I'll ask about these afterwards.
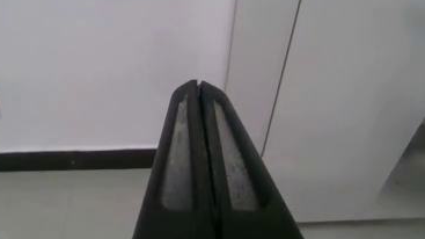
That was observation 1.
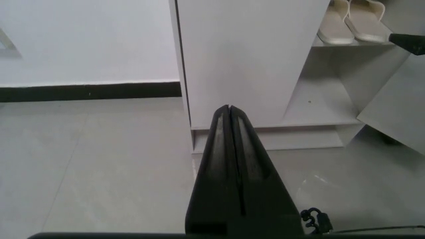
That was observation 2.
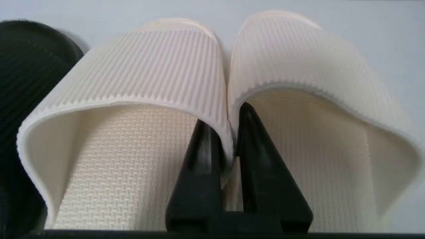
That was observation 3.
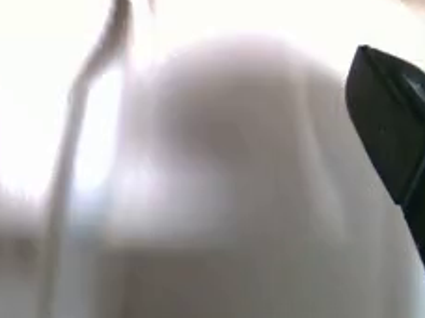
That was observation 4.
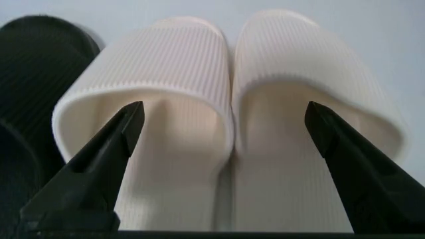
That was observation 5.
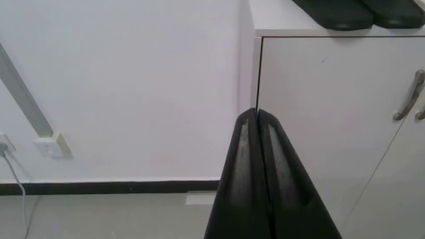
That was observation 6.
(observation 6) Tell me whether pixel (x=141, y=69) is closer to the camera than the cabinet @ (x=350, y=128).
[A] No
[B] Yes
A
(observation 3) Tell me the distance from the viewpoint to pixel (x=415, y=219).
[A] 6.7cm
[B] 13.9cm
B
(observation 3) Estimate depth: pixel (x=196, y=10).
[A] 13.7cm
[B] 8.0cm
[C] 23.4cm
C
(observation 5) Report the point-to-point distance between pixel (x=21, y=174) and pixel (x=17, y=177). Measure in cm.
0.4cm
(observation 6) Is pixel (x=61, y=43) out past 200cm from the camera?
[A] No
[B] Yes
A
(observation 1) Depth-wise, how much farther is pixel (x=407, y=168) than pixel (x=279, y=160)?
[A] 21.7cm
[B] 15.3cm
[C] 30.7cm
C
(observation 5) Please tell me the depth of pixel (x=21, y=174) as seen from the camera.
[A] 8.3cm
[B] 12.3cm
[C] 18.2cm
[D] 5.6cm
B
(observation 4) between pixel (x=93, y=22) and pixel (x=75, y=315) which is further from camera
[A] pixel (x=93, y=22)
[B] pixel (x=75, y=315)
A
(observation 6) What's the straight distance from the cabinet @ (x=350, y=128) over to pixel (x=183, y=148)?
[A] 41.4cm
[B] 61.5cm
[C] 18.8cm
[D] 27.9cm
B
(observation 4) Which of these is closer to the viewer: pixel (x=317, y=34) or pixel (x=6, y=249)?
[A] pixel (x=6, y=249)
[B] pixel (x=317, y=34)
A
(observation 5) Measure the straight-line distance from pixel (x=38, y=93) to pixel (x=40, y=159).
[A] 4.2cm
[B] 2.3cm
A
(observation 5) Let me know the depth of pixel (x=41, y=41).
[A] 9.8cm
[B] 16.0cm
B
